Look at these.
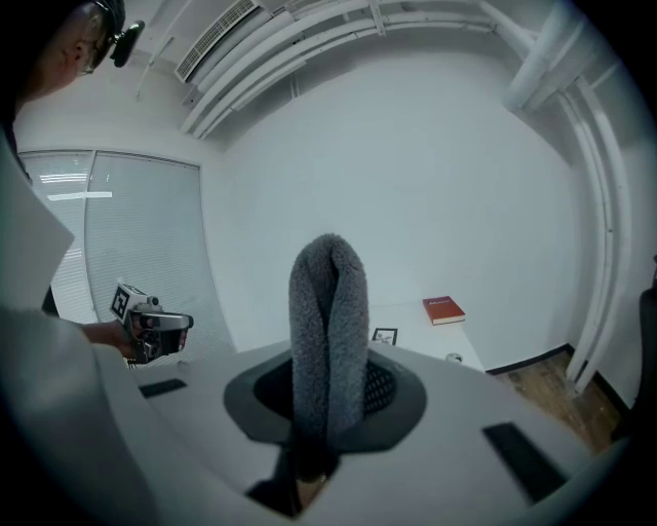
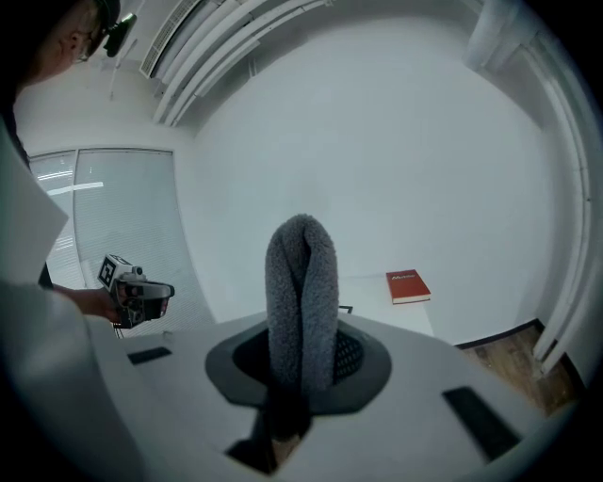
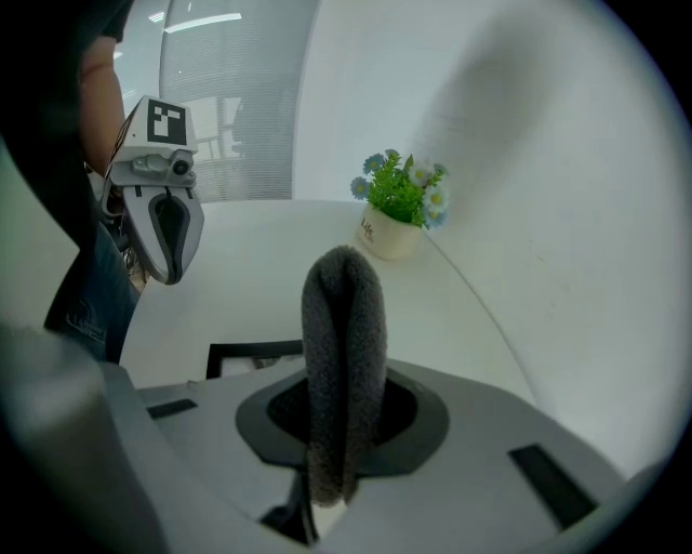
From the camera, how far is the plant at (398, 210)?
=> Roughly 25.7 cm from the viewpoint.
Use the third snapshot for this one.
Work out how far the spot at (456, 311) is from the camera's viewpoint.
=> 24.6 cm or so.
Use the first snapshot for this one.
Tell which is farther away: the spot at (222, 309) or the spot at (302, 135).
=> The spot at (222, 309), by depth.
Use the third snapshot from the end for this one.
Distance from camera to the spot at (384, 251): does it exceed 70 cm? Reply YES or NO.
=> YES
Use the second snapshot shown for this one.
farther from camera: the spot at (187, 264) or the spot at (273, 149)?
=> Probably the spot at (187, 264).
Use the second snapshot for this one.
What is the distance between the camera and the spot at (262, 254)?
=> About 112.3 cm from the camera.
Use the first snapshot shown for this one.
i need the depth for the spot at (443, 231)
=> 78.5 cm.
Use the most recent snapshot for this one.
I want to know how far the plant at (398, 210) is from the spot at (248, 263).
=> About 25.7 cm apart.
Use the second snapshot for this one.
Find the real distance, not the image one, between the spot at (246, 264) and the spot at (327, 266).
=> About 128.1 cm apart.
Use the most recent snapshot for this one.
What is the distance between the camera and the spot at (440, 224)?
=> Close to 20.7 cm.
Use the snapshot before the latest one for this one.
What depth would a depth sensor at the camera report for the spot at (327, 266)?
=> I'd say 7.0 cm.
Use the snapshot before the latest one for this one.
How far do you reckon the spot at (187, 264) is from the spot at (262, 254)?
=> It's about 88.8 cm.
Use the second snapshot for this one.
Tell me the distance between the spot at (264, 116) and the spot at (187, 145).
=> Close to 117.7 cm.
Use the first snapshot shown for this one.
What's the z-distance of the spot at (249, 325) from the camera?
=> Close to 153.8 cm.
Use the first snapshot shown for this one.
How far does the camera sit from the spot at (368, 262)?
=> I'd estimate 100.3 cm.
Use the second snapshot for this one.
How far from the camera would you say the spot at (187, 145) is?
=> 126.4 cm.
